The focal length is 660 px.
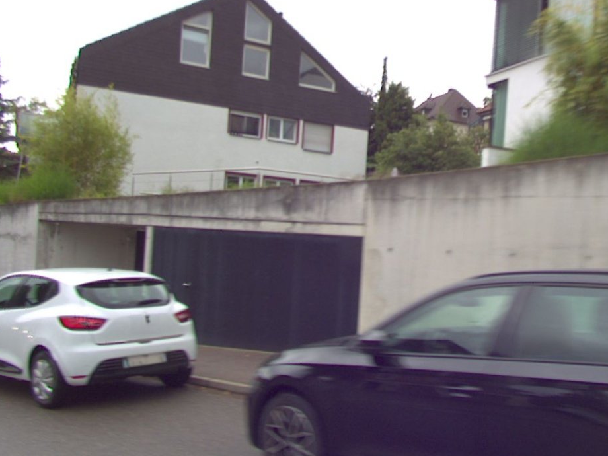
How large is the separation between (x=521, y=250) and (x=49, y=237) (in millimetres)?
12889

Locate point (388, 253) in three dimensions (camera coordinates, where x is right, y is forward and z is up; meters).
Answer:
(1.23, 9.45, -0.35)

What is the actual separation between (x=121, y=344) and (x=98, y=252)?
1079 centimetres

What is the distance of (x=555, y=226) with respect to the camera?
24.7ft

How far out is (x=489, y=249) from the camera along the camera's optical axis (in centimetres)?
817

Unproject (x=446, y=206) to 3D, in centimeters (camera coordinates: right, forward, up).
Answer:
(192, 873, 29)

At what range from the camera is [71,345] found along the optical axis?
706 centimetres

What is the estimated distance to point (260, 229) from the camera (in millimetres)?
11449

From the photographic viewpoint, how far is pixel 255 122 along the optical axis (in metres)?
29.2

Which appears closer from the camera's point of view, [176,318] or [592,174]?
[592,174]

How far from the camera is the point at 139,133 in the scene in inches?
1064

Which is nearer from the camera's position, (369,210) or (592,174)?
(592,174)

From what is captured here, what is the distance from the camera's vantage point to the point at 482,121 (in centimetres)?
6654

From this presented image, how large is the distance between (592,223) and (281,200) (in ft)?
17.7

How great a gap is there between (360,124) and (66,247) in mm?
16287

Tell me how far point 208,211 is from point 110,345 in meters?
5.46

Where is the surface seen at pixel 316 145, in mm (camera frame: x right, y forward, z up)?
(604, 29635, 3536)

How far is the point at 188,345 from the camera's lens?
7877 mm

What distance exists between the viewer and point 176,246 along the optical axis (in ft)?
43.1

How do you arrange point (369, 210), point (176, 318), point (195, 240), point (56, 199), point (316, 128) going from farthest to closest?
point (316, 128)
point (56, 199)
point (195, 240)
point (369, 210)
point (176, 318)

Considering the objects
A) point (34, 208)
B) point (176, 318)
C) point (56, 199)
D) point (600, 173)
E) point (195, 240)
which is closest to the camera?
point (600, 173)

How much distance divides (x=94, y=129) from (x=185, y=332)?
44.8 ft

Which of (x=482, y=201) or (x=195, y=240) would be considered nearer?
(x=482, y=201)
